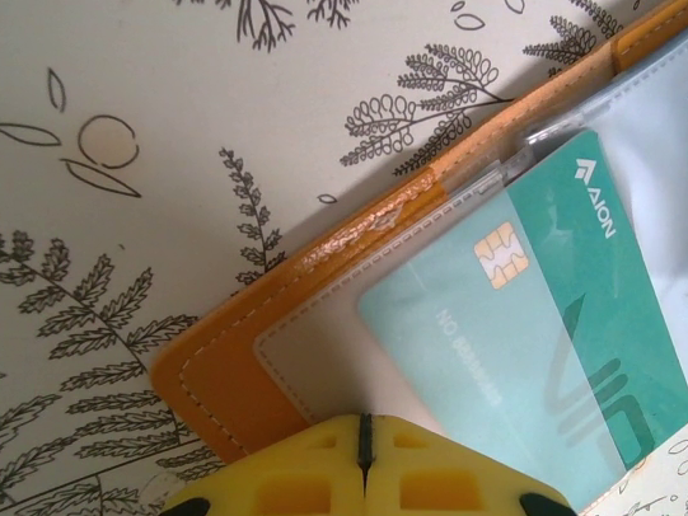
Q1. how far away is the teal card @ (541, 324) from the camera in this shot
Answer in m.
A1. 0.098 metres

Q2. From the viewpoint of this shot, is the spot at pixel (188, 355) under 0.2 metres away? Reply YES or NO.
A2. YES

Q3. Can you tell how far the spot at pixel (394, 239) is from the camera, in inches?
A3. 3.3 inches

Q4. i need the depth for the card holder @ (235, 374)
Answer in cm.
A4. 8.2 centimetres

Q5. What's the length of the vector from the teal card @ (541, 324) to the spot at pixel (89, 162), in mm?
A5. 84 millimetres

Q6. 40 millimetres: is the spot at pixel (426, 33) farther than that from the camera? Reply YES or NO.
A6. YES

